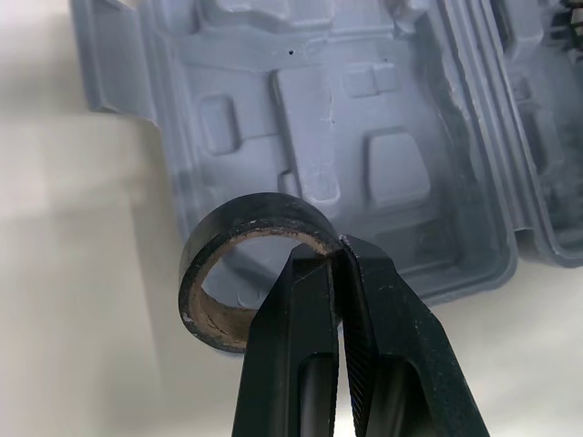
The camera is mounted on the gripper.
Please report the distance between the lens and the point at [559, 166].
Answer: Roughly 157 mm.
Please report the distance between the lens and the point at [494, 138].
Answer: Roughly 143 mm.
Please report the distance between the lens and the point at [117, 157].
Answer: Roughly 128 mm.
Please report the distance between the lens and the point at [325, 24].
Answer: Roughly 144 mm.
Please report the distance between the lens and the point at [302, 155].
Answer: Roughly 133 mm.
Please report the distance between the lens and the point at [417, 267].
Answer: Roughly 138 mm.
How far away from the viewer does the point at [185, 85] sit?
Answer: Roughly 129 mm.
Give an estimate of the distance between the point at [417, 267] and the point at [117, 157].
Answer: Roughly 119 mm.
